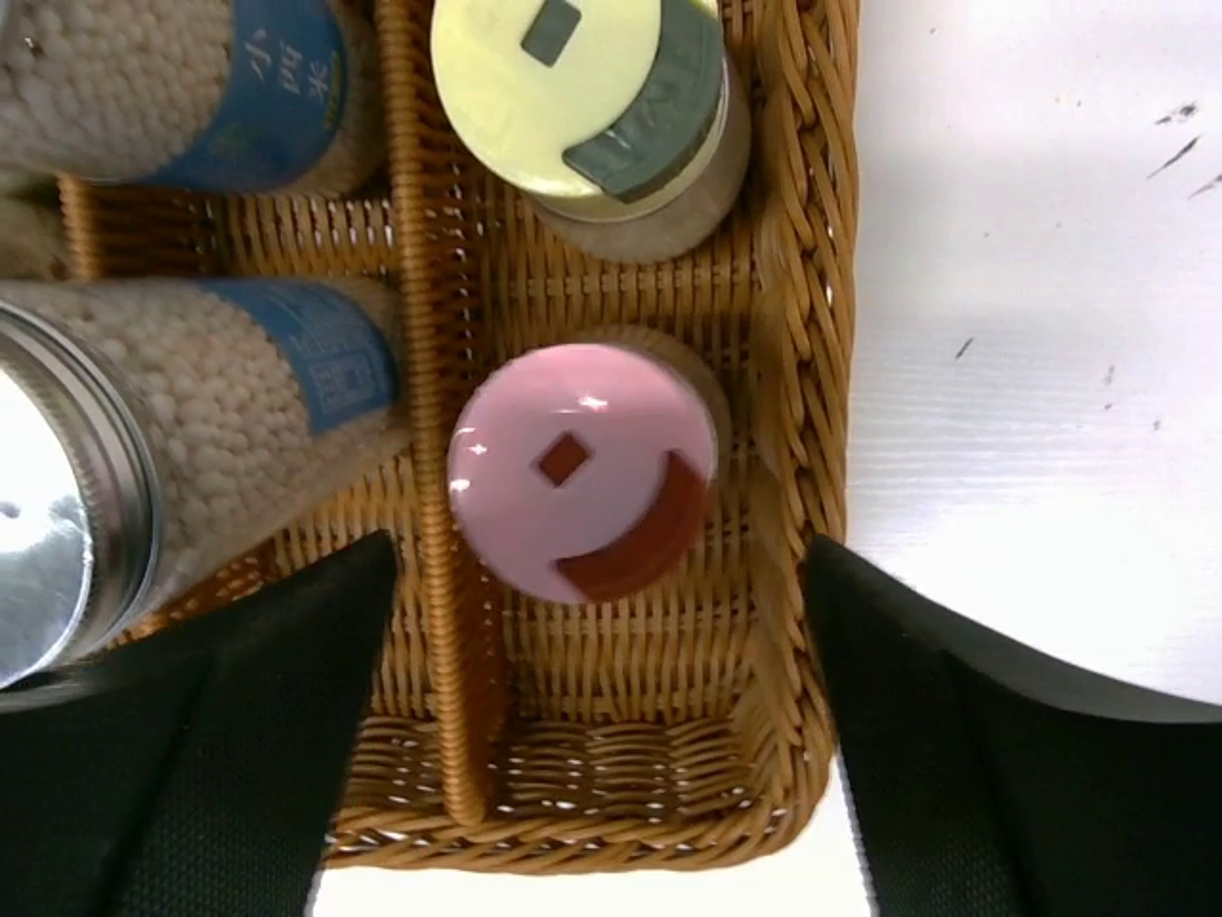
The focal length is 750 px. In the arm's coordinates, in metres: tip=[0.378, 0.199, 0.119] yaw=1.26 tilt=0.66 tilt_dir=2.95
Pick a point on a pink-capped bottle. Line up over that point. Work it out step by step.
Pink-capped bottle: at (585, 470)
Spot straight below the gripper: (598, 549)
Offset right in the picture: about -0.002 m
Offset up in the picture: about 0.018 m
Picture right, in the arm's axes = (cos(yaw), sin(yaw)) = (cos(1.26), sin(1.26)) = (0.306, 0.952)
Picture up, in the arm's axes = (-sin(yaw), cos(yaw)) = (-0.952, 0.306)
Move = offset right * picture right + offset up * picture up = -0.002 * (0.306, 0.952) + 0.018 * (-0.952, 0.306) = (-0.018, 0.004) m
New position = tip + move = (0.378, 0.199) + (-0.018, 0.004) = (0.360, 0.203) m
Distance to move = sqrt((-0.018)^2 + 0.004^2) = 0.018 m
Lined up before moving (within 0.02 m)? 0.018 < 0.02, so yes
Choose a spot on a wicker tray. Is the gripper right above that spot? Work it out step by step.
Wicker tray: at (802, 383)
Spot straight below the gripper: (598, 549)
Offset right in the picture: about 0.043 m
Offset up in the picture: about 0.029 m
Picture right, in the arm's axes = (cos(yaw), sin(yaw)) = (cos(1.26), sin(1.26)) = (0.306, 0.952)
Picture up, in the arm's axes = (-sin(yaw), cos(yaw)) = (-0.952, 0.306)
Move = offset right * picture right + offset up * picture up = 0.043 * (0.306, 0.952) + 0.029 * (-0.952, 0.306) = (-0.014, 0.050) m
New position = tip + move = (0.378, 0.199) + (-0.014, 0.050) = (0.364, 0.249) m
Distance to move = sqrt((-0.014)^2 + 0.050^2) = 0.052 m
Lined up (within 0.02 m)? 0.052 >= 0.02, so no
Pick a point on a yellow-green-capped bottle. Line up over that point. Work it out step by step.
Yellow-green-capped bottle: at (577, 86)
Spot straight below the gripper: (598, 549)
Offset right in the picture: about -0.001 m
Offset up in the picture: about 0.083 m
Picture right, in the arm's axes = (cos(yaw), sin(yaw)) = (cos(1.26), sin(1.26)) = (0.306, 0.952)
Picture up, in the arm's axes = (-sin(yaw), cos(yaw)) = (-0.952, 0.306)
Move = offset right * picture right + offset up * picture up = -0.001 * (0.306, 0.952) + 0.083 * (-0.952, 0.306) = (-0.079, 0.024) m
New position = tip + move = (0.378, 0.199) + (-0.079, 0.024) = (0.299, 0.223) m
Distance to move = sqrt((-0.079)^2 + 0.024^2) = 0.083 m
Lined up before moving (within 0.02 m)? 0.083 >= 0.02, so no
